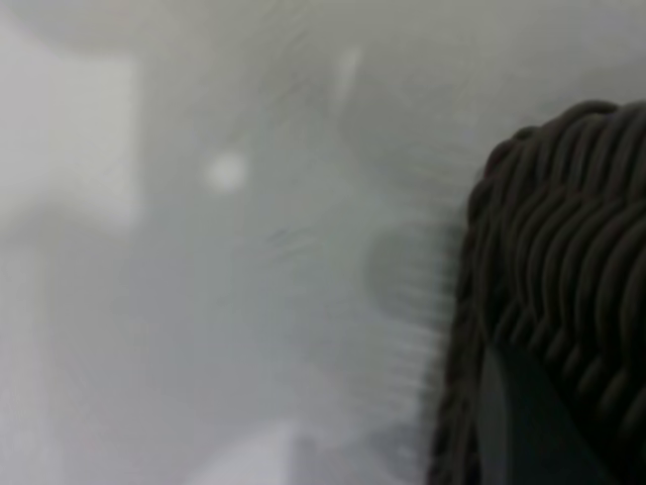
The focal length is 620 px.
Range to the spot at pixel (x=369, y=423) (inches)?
7.4 inches
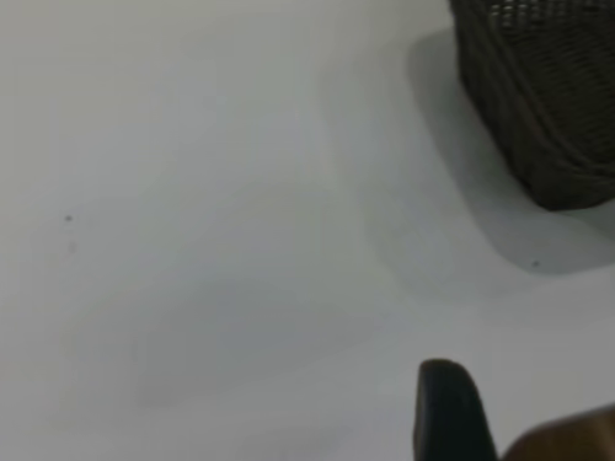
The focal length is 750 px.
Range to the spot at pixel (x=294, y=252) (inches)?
18.6 inches
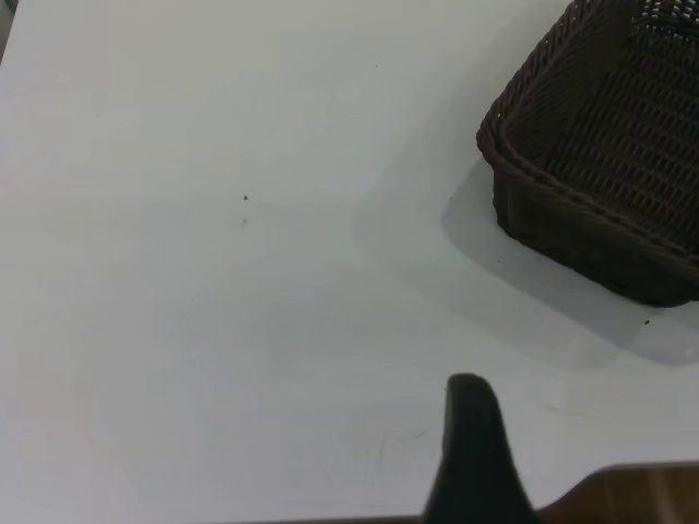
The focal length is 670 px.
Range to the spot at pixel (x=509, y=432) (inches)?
16.5 inches
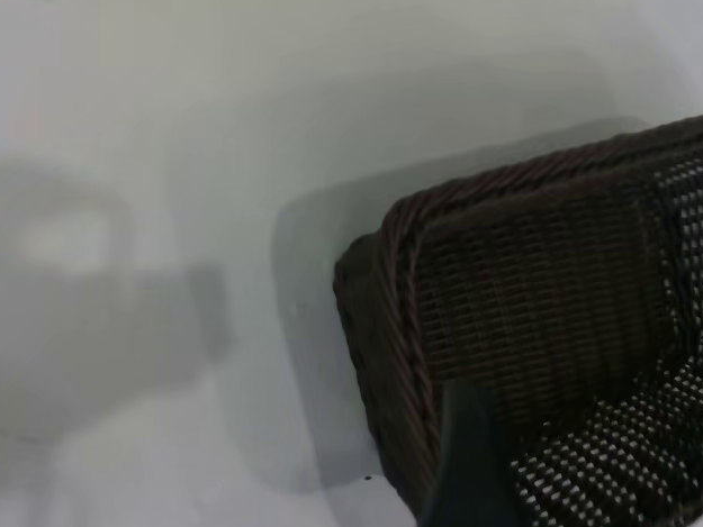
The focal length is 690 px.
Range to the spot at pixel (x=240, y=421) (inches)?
13.5 inches
